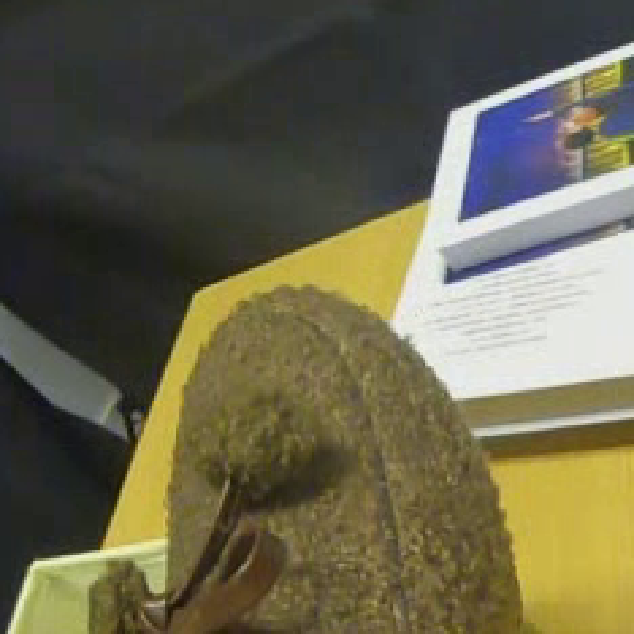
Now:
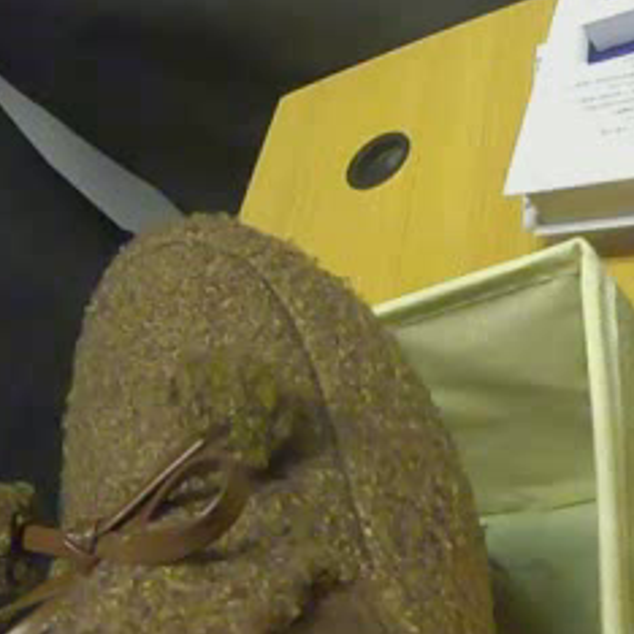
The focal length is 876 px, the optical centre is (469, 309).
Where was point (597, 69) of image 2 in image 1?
[451, 289]
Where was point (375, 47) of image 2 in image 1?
[275, 248]
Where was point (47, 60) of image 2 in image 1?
out of view
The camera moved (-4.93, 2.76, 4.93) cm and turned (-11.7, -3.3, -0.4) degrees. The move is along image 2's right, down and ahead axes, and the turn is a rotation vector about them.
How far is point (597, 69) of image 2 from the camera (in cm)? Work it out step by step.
Same point in image 1: (451, 289)
Lens distortion: too large to triangulate
Estimated depth: about 44.5 cm
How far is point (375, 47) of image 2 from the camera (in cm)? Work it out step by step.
Same point in image 1: (275, 248)
Lens distortion: too large to triangulate
Estimated depth: about 73.3 cm
